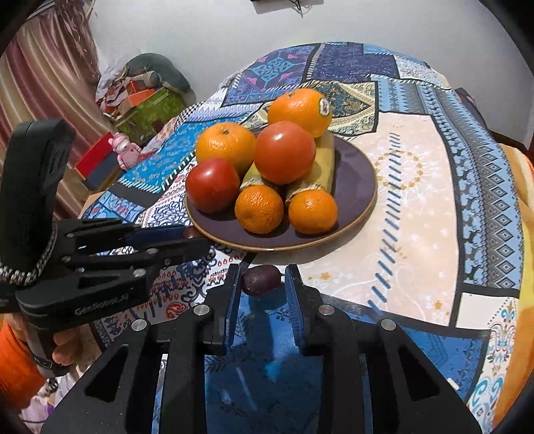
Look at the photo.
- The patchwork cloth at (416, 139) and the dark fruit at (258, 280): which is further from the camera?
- The patchwork cloth.
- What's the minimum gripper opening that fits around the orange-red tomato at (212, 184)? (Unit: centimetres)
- 4.7 centimetres.
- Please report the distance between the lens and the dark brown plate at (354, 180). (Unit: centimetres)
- 17.7 centimetres.
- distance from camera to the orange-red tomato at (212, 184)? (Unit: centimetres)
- 15.9 centimetres.
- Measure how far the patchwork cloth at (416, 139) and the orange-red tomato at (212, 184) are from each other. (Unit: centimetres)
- 23.4 centimetres.
